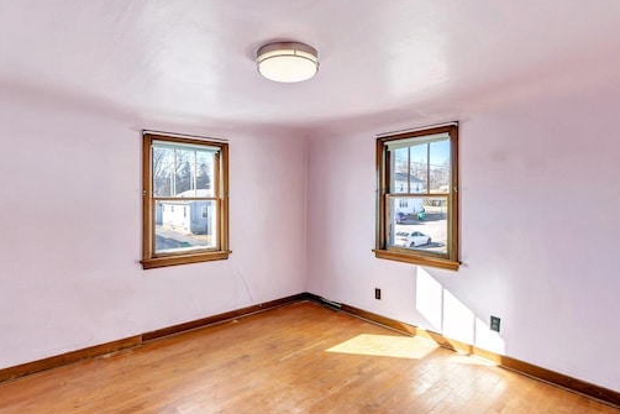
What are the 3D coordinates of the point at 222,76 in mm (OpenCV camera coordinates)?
(-587, -884, 2351)

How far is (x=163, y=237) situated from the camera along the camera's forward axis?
377 centimetres

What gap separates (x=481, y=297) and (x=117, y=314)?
337cm

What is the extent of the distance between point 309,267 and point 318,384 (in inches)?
88.2

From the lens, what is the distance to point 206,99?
2893 millimetres

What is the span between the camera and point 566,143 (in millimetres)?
2635

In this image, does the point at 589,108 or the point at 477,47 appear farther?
the point at 589,108

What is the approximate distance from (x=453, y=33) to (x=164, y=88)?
1994 mm

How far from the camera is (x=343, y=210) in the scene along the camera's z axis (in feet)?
14.5

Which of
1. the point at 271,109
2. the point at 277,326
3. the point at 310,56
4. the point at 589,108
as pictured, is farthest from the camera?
the point at 277,326

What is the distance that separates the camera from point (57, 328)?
3.05 m

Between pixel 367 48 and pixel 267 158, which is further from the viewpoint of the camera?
pixel 267 158

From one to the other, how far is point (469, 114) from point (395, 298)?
6.64 feet

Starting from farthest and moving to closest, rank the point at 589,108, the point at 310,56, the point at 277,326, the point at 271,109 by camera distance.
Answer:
the point at 277,326 > the point at 271,109 > the point at 589,108 > the point at 310,56

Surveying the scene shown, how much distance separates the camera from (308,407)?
2.45m

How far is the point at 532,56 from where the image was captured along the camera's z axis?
79.7 inches

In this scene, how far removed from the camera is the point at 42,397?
2.60 meters

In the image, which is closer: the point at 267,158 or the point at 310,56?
the point at 310,56

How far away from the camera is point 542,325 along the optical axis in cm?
280

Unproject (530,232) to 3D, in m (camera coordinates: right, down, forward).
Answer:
(1.79, 0.21, 2.86)

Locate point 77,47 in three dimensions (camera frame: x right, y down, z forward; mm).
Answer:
(-1263, -865, 1889)

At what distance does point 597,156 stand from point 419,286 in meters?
1.88

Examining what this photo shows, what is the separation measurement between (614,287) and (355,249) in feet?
7.95
